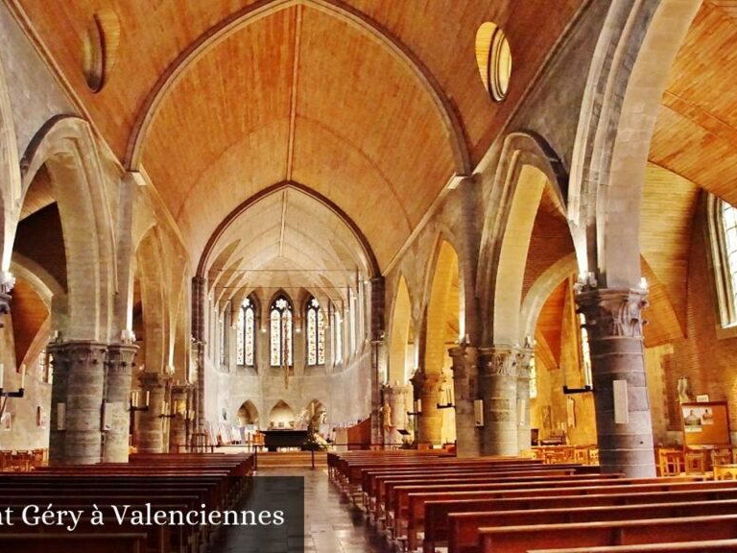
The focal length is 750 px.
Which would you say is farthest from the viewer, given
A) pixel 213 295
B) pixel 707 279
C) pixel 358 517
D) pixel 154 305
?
pixel 213 295

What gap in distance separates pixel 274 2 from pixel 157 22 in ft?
10.2

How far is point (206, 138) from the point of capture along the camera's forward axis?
68.2 ft

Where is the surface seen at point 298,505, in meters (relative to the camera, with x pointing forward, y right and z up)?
(12.08, -1.13, -3.71)

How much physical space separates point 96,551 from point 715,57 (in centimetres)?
1065

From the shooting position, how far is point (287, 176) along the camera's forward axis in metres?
28.3

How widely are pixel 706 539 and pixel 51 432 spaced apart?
12139 millimetres

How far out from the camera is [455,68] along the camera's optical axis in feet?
52.7

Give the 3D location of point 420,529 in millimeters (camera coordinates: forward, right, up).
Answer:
(7712, 534, -2596)

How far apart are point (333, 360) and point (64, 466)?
33.6 m

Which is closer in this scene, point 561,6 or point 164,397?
point 561,6

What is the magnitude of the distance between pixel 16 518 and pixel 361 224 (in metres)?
24.1

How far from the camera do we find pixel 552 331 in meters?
25.8

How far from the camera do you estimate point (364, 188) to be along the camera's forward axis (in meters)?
25.6

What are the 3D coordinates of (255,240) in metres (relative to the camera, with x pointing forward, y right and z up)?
(35.51, -5.39, 1.72)

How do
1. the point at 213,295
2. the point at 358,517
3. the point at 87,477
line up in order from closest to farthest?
the point at 87,477, the point at 358,517, the point at 213,295

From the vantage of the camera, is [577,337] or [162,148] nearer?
[162,148]

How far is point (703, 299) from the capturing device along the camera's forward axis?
18398 mm

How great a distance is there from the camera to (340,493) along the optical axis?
14.0 metres

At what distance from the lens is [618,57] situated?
33.4 ft

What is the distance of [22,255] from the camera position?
62.2 ft

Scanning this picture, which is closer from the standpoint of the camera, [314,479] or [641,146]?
[641,146]

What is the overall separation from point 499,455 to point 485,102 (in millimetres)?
7377
